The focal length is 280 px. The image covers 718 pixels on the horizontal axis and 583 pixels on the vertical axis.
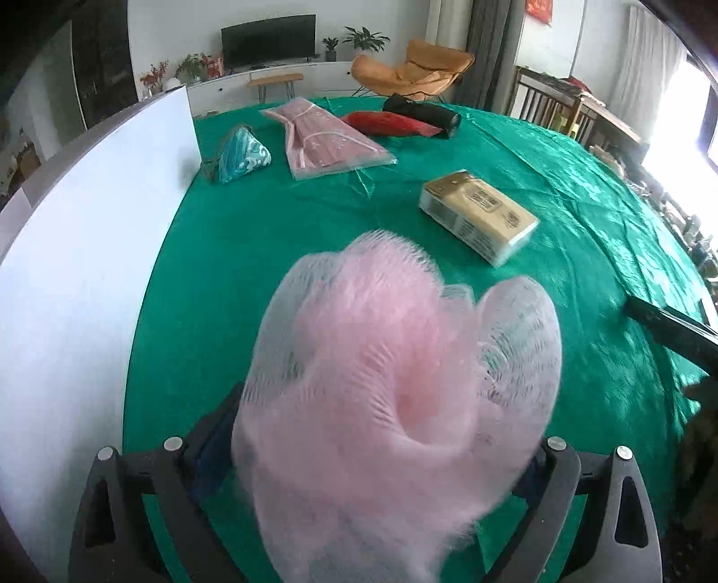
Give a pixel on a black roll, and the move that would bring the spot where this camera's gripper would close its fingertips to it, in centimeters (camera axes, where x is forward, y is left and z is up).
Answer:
(421, 110), offset (15.4, -7.6, 28.9)

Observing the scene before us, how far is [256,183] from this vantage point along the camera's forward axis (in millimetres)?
210

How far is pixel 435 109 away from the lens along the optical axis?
0.280 metres

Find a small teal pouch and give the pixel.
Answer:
(241, 154)

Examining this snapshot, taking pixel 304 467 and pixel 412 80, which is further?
pixel 412 80

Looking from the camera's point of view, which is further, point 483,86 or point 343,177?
point 483,86

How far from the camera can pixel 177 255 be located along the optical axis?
6.27 inches

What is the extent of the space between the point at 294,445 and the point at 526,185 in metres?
0.315

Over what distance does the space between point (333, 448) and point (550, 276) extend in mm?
183

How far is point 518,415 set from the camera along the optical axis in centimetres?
8.1

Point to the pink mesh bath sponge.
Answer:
(395, 403)

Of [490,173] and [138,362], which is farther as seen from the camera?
[490,173]

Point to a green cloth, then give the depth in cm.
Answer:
[269, 224], 17.8 cm

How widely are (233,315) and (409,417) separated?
0.342ft

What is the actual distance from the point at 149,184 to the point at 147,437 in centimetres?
16.6

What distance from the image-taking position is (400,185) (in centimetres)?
21.4

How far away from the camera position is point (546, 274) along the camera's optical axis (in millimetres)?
166

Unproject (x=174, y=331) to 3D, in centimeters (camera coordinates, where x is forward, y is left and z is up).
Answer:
(12.7, 10.4, -1.3)

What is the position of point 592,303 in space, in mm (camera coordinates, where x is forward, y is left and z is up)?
(154, -172, 3)

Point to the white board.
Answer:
(81,268)

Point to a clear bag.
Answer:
(324, 138)

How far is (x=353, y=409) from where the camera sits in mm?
77

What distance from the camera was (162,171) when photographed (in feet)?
0.515
